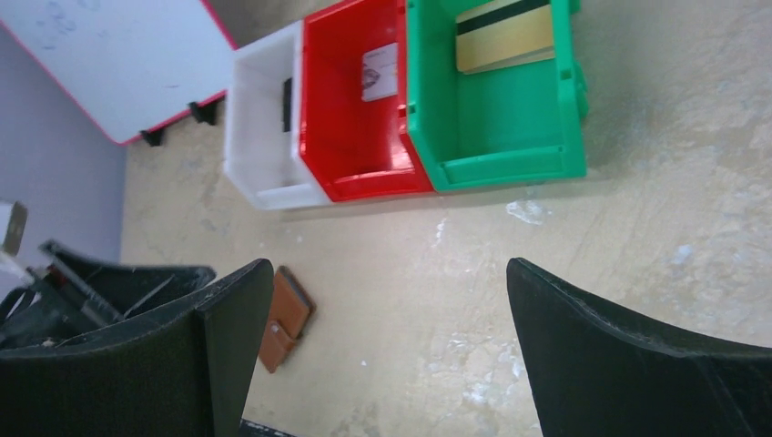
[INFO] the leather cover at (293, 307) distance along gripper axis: 126 mm
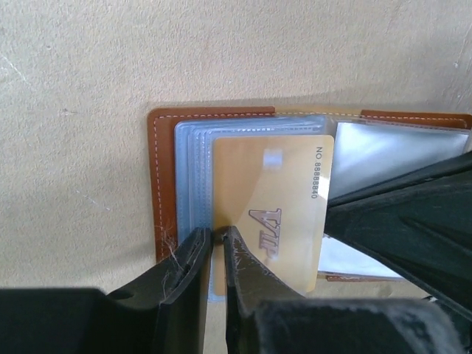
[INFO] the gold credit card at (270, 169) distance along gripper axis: 19 mm
